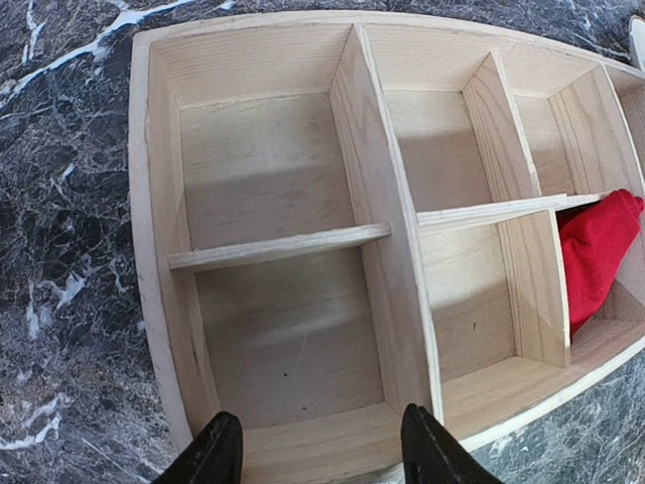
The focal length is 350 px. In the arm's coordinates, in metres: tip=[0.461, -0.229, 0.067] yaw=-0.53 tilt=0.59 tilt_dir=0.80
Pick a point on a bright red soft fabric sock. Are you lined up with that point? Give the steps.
Bright red soft fabric sock: at (597, 237)
Where the gripper would land: (301, 383)
Offset right in the image ≈ 0.144 m
Offset up in the image ≈ 0.059 m
Image right, in the arm's axes = (cos(yaw), sin(yaw)) = (cos(-0.53), sin(-0.53)) = (0.863, -0.506)
Image up, in the arm's axes = (-sin(yaw), cos(yaw)) = (0.506, 0.863)
Move = offset right · image right + offset up · image up = 0.144 · (0.863, -0.506) + 0.059 · (0.506, 0.863) = (0.154, -0.022) m
Goal = tip + move = (0.461, -0.229) + (0.154, -0.022) = (0.615, -0.251) m
Distance to move = √(0.154² + (-0.022)²) = 0.156 m
Lined up (within 0.02 m)? 0.156 ≥ 0.02, so no
